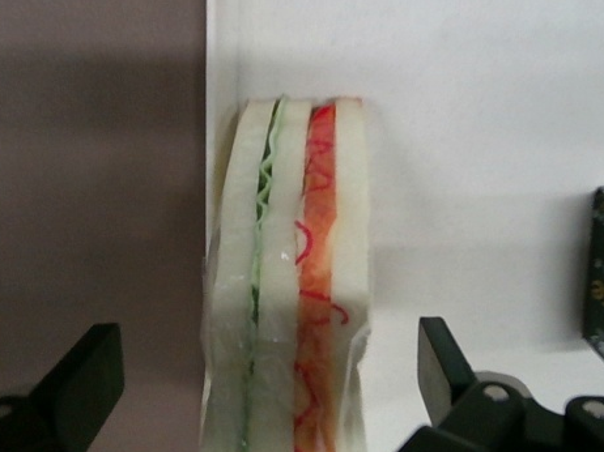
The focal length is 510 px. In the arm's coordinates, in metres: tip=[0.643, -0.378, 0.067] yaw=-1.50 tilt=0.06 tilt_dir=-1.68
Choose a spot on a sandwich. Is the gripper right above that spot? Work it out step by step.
Sandwich: at (297, 286)
Where the gripper would land: (301, 323)
Gap right in the image ≈ 0.000 m
Gap up in the image ≈ 0.023 m
Image right, in the arm's axes = (cos(yaw), sin(yaw)) = (cos(-1.50), sin(-1.50)) = (0.071, -0.997)
Image up, in the arm's axes = (-sin(yaw), cos(yaw)) = (0.997, 0.071)
Move = gap right · image right + gap up · image up = 0.000 · (0.071, -0.997) + 0.023 · (0.997, 0.071) = (0.023, 0.002) m
Goal = tip + move = (0.643, -0.378) + (0.023, 0.002) = (0.666, -0.376) m
Length of the move = √(0.023² + 0.002²) = 0.023 m
Lined up (within 0.02 m)? 0.023 ≥ 0.02, so no
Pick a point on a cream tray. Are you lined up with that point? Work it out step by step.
Cream tray: at (506, 76)
Where the gripper would land: (301, 323)
Gap right in the image ≈ 0.088 m
Gap up in the image ≈ 0.076 m
Image right, in the arm's axes = (cos(yaw), sin(yaw)) = (cos(-1.50), sin(-1.50)) = (0.071, -0.997)
Image up, in the arm's axes = (-sin(yaw), cos(yaw)) = (0.997, 0.071)
Move = gap right · image right + gap up · image up = 0.088 · (0.071, -0.997) + 0.076 · (0.997, 0.071) = (0.082, -0.082) m
Goal = tip + move = (0.643, -0.378) + (0.082, -0.082) = (0.725, -0.460) m
Length of the move = √(0.082² + (-0.082)²) = 0.116 m
Lined up (within 0.02 m)? 0.116 ≥ 0.02, so no
